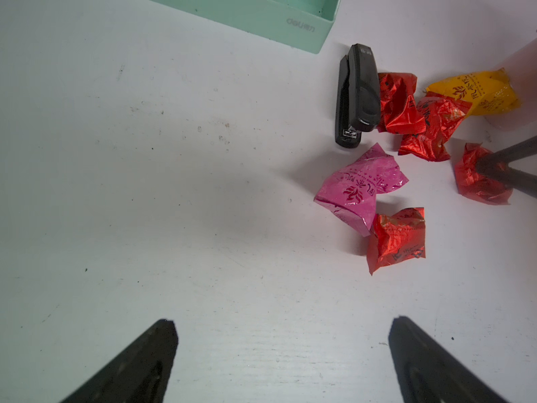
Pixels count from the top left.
direction to move the yellow packet at [485, 89] to reach the black stapler, left or right: left
In the frame, the red packet at [397, 238] relative to the yellow packet at [485, 89] is on the left.
Taking the pink packet at [373, 176] as reference, the yellow packet at [485, 89] appears on the right side in the photo.
